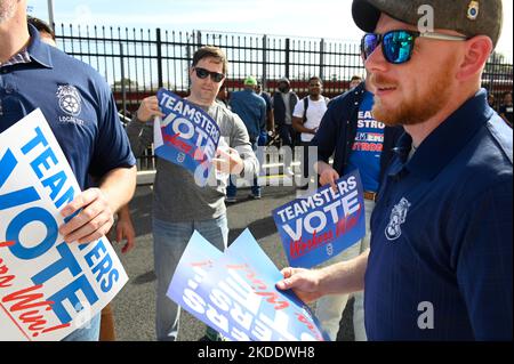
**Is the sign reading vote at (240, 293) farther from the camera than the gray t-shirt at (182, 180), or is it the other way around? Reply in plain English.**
That's the gray t-shirt.

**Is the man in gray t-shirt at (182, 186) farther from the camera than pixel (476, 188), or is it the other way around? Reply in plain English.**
That's the man in gray t-shirt at (182, 186).

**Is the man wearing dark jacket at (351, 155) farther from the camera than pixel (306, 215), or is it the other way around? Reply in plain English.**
That's the man wearing dark jacket at (351, 155).

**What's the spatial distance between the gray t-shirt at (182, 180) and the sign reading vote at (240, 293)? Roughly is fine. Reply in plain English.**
roughly 1.2 meters

